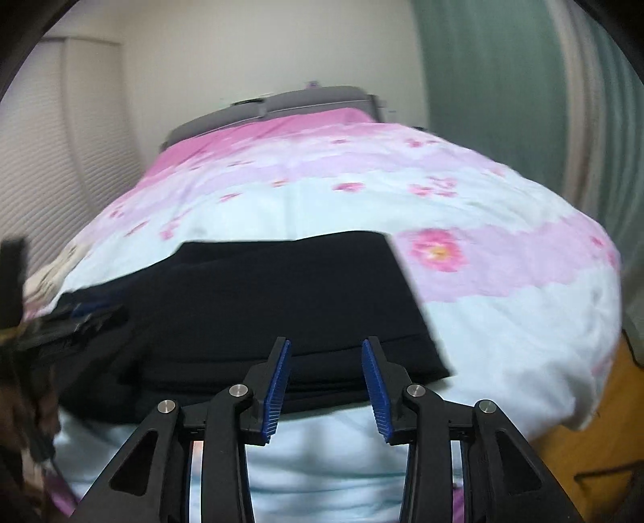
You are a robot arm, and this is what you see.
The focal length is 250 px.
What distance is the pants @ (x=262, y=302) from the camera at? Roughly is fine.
24 centimeters

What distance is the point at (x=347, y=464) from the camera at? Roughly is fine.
12 centimeters

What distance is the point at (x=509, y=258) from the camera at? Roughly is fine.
24 centimeters

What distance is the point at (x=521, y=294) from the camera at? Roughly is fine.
21 centimeters

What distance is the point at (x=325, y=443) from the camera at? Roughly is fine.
14 centimeters

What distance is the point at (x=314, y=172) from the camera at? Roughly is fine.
52 centimeters

